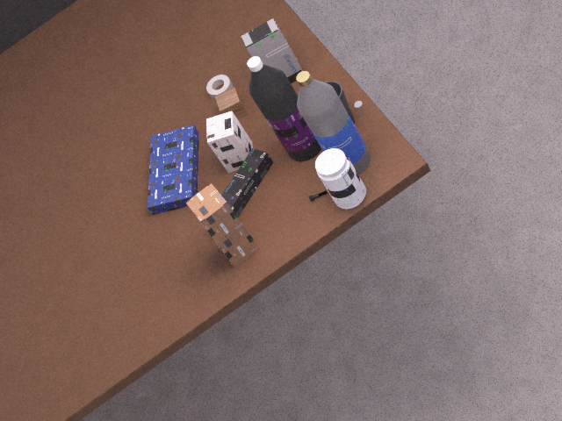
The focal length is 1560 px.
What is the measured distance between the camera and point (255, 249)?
11.313 feet

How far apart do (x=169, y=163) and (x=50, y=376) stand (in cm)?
57.4

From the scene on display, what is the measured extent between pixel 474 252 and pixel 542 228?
0.200m

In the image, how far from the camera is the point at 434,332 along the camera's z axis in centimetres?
430.2

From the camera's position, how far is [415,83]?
484.1cm

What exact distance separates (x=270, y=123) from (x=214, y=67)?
427 millimetres

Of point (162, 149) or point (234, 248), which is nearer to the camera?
point (234, 248)

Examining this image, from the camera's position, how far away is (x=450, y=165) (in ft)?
15.122

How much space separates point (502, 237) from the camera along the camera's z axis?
4395 millimetres

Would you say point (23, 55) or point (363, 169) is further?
point (23, 55)

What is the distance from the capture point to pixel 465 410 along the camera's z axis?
4130 millimetres

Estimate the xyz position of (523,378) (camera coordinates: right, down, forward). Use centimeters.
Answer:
(64.1, 44.4, 411.7)

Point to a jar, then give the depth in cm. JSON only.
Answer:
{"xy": [340, 178], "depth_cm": 333.0}

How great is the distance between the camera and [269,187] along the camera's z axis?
139.56 inches

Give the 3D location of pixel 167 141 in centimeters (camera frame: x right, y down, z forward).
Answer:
(-27.0, -16.4, 370.3)

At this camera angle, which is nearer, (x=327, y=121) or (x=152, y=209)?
(x=327, y=121)

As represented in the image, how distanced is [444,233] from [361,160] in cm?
109.0

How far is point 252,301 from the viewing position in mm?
4603
